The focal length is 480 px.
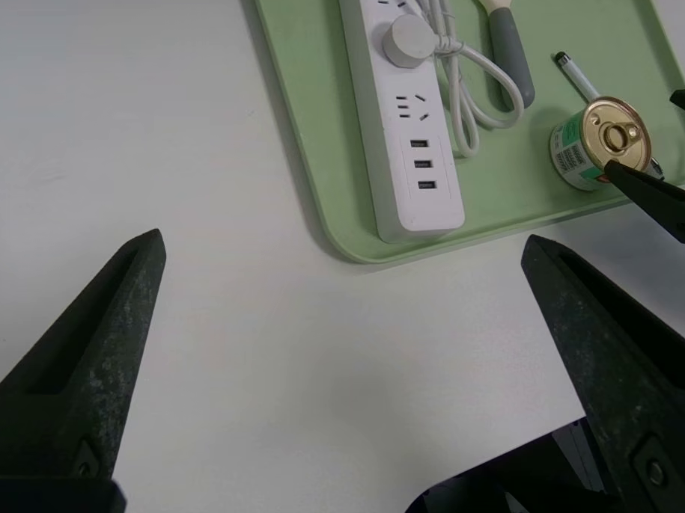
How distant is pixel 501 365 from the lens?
0.339 metres

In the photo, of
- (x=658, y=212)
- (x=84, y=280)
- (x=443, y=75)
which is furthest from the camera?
(x=443, y=75)

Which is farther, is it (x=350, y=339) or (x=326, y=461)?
(x=350, y=339)

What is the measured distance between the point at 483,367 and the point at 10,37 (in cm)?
36.0

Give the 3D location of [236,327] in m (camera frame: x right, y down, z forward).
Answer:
(-0.062, 0.041, 0.278)

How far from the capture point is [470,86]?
381 mm

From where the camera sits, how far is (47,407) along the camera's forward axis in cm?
7.0

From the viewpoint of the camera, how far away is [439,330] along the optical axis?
1.072ft

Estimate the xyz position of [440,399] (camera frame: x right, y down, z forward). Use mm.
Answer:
(63, 93, 316)

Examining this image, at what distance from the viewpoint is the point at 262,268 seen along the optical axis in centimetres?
29.2

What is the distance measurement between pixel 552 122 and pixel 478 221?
4.77 inches

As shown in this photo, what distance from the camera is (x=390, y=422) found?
30.0 centimetres

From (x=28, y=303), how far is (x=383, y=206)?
0.693 ft

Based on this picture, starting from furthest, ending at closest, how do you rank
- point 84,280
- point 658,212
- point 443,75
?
point 443,75, point 658,212, point 84,280

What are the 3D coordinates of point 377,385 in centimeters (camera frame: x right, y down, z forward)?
(2.1, 8.1, 30.3)

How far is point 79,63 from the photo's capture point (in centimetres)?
27.7

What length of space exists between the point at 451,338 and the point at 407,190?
105mm

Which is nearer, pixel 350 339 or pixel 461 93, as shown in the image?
pixel 350 339

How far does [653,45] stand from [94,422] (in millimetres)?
561

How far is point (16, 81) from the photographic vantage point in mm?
262

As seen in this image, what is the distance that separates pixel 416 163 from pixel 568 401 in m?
0.203

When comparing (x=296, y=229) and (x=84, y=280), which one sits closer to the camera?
(x=84, y=280)

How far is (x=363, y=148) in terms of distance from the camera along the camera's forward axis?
0.333 m
